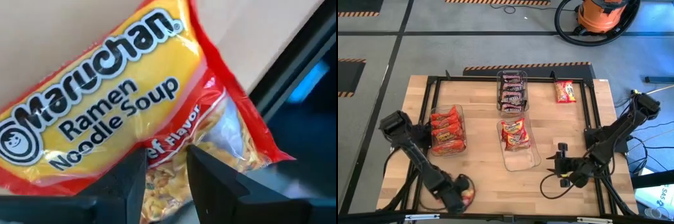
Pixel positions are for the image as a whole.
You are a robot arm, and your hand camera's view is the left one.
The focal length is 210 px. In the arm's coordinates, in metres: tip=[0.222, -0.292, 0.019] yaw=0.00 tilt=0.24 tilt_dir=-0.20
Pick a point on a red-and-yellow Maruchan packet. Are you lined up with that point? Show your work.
Red-and-yellow Maruchan packet: at (111, 109)
Spot straight below the gripper: (164, 153)
Gap right in the picture ≈ -0.026 m
Gap up in the picture ≈ 0.027 m
Picture right, in the arm's axes = (cos(yaw), sin(yaw)) = (cos(0.00), sin(0.00)) = (1.000, 0.000)
Picture up, in the arm's axes = (-sin(yaw), cos(yaw)) = (0.000, 1.000)
Move = gap right × picture right + gap up × picture up = -0.026 × (1.000, 0.000) + 0.027 × (0.000, 1.000) = (-0.026, 0.027) m
Goal = tip + move = (0.222, -0.292) + (-0.026, 0.027) = (0.196, -0.265) m
Distance to move = √((-0.026)² + 0.027²) = 0.037 m
Lined up (within 0.02 m)? 0.037 ≥ 0.02, so no
